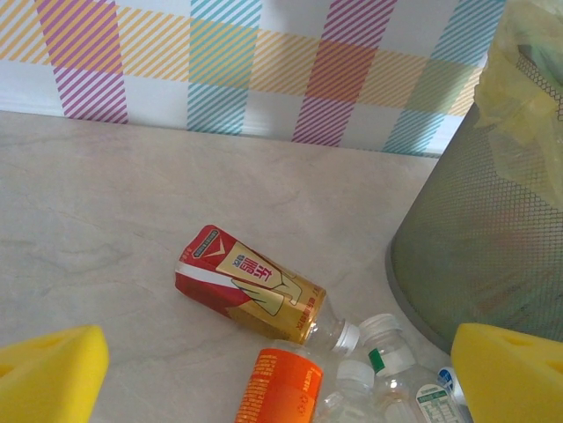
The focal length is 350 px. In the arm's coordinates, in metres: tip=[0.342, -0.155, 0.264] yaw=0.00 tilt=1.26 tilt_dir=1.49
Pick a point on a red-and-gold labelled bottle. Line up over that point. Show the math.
Red-and-gold labelled bottle: pixel (252, 287)
Spot straight below the gripper: below the picture
Error right in the picture ≈ 0.019 m
Error up in the picture ≈ 0.133 m
Picture right, in the arm's axes = (cos(yaw), sin(yaw)) = (cos(0.00), sin(0.00)) = (1.000, 0.000)
Picture up, in the arm's axes = (-sin(yaw), cos(yaw)) = (0.000, 1.000)
Move = error right · picture right + error up · picture up = 0.019 · (1.000, 0.000) + 0.133 · (0.000, 1.000) = (0.019, 0.133) m
New position = tip + move = (0.342, -0.155) + (0.019, 0.133) = (0.361, -0.022) m
Distance to move = √(0.019² + 0.133²) = 0.134 m
Lined up before moving (within 0.02 m)? 0.134 ≥ 0.02, so no
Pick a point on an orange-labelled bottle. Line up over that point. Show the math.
Orange-labelled bottle: pixel (281, 388)
Spot straight below the gripper: below the picture
Error right in the picture ≈ 0.047 m
Error up in the picture ≈ 0.051 m
Picture right, in the arm's axes = (cos(yaw), sin(yaw)) = (cos(0.00), sin(0.00)) = (1.000, 0.000)
Picture up, in the arm's axes = (-sin(yaw), cos(yaw)) = (0.000, 1.000)
Move = error right · picture right + error up · picture up = 0.047 · (1.000, 0.000) + 0.051 · (0.000, 1.000) = (0.047, 0.051) m
New position = tip + move = (0.342, -0.155) + (0.047, 0.051) = (0.389, -0.104) m
Distance to move = √(0.047² + 0.051²) = 0.069 m
Lined up before moving (within 0.02 m)? 0.069 ≥ 0.02, so no
